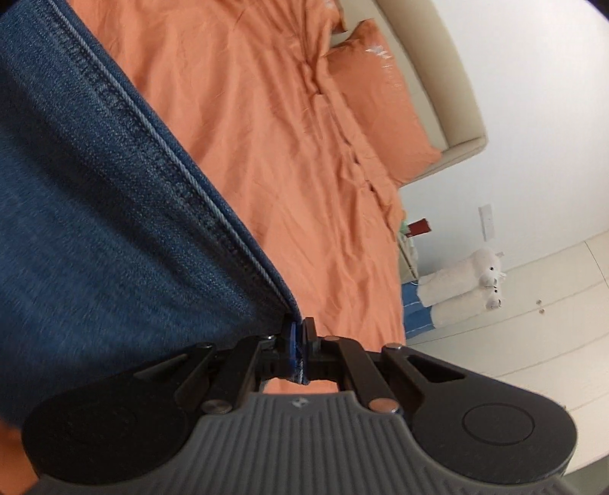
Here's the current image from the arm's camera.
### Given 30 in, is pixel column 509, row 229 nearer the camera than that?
no

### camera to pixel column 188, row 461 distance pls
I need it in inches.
1.5

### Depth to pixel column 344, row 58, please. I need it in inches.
30.7

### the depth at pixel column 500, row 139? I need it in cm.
114.3

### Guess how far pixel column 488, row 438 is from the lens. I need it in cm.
4.0

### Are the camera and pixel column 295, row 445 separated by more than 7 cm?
no

